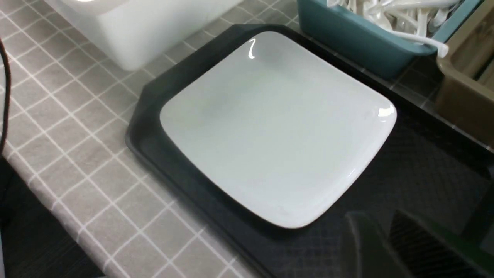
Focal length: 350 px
0.6 m wide hole, the large white plate pass or not
Yes or no?
Answer: Yes.
